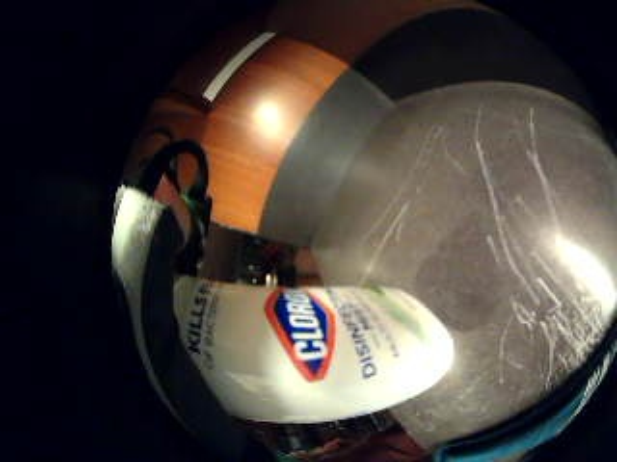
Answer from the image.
Input: what is distance of point column 500, row 255 to the camera
Answer in inches.
Output: 2.4 inches
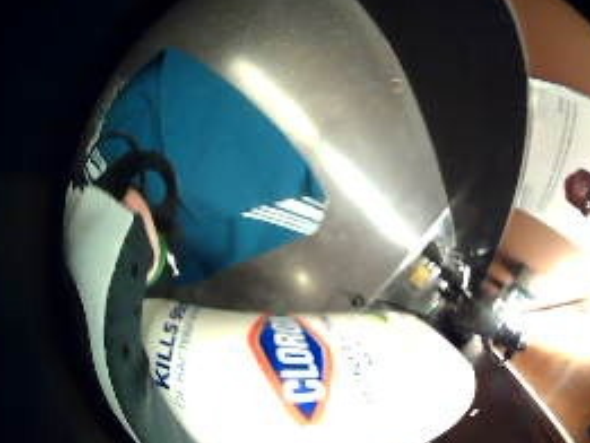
Input: what is distance of point column 297, row 80 to the camera
Answer in inches.
Output: 8.3 inches
